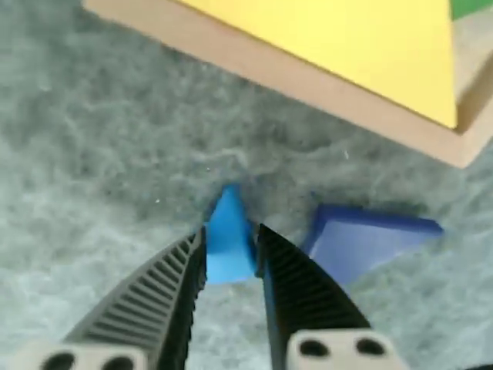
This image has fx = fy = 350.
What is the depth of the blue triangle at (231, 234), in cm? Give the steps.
Real span ~ 1.5 cm
Edges: (206, 234), (250, 234)
Span in the image = 250 - 206 = 44 px
Distance = focal length * real span / span in the image = 350 * 1.5 / 44 = 11.9 cm
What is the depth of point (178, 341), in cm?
8.6
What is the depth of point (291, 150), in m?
0.117
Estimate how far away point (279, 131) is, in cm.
11.4
